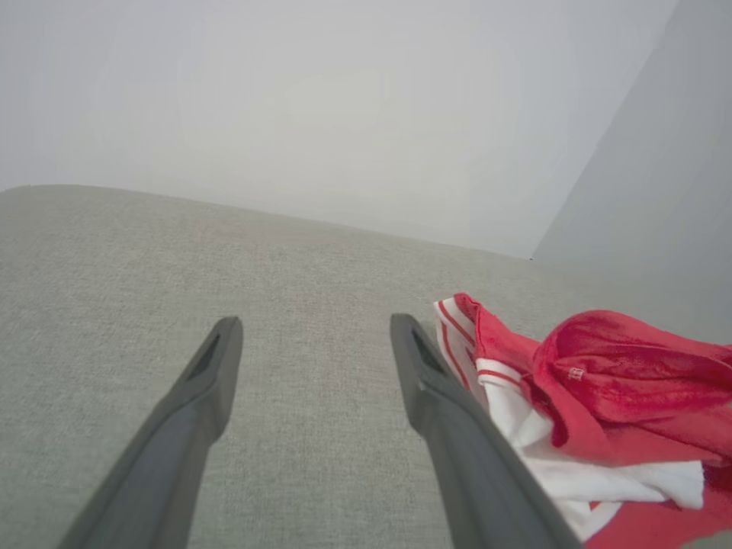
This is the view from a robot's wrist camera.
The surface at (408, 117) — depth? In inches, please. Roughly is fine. Estimated at 26 inches.
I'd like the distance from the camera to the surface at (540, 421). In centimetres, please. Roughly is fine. Estimated at 21 centimetres.
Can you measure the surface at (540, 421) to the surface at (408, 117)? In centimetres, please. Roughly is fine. approx 56 centimetres
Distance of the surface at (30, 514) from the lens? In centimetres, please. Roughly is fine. Around 14 centimetres.
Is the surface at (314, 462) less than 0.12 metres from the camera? no
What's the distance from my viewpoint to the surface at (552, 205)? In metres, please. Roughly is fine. Roughly 0.80 metres from the viewpoint.
